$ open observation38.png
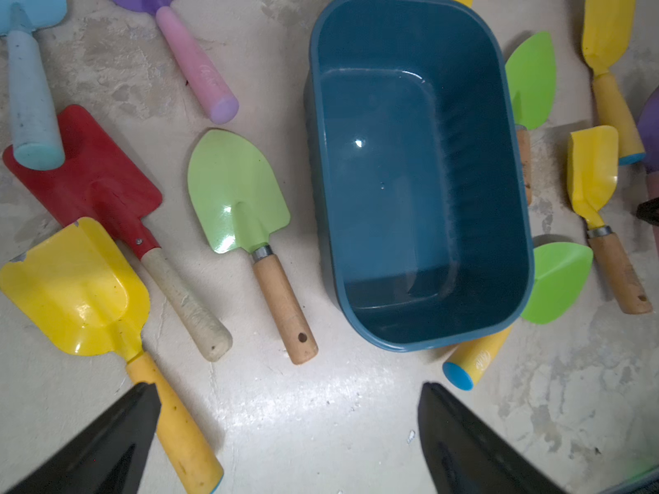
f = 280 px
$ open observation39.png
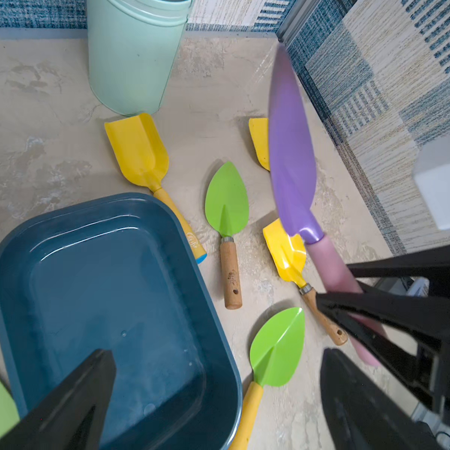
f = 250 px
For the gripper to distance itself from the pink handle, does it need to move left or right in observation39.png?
Left

